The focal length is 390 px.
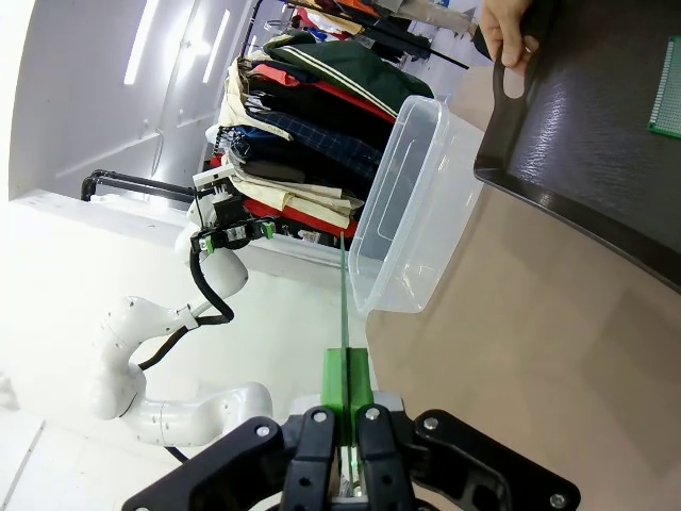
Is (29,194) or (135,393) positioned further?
(29,194)

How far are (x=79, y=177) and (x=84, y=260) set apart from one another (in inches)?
39.17

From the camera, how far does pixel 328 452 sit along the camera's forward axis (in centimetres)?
10.1

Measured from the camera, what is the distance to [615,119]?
23.7 cm

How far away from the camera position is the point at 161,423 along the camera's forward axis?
2.373 feet

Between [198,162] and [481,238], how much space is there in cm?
582.3

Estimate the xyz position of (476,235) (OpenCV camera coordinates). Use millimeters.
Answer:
(180, -39, 492)

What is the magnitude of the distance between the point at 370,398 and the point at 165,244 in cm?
181.4

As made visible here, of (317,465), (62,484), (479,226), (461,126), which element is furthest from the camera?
(62,484)

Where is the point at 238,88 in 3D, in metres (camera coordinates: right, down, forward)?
(-0.463, -0.795, 1.566)

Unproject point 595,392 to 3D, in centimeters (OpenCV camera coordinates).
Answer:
(19.8, 9.9, 24.1)

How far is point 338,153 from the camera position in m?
1.626

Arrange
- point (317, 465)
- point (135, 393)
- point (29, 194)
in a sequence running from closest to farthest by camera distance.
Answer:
point (317, 465), point (135, 393), point (29, 194)

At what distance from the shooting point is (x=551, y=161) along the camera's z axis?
32.2cm

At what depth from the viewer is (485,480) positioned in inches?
3.61

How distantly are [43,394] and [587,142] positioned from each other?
10.620 ft

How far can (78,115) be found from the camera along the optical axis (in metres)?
1.971

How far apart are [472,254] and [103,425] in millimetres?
2879

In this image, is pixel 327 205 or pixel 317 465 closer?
pixel 317 465

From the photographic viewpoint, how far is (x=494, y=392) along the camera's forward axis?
1.214 feet

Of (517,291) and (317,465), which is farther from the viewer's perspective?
(517,291)

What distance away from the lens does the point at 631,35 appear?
0.212 metres

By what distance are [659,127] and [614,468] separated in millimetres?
244
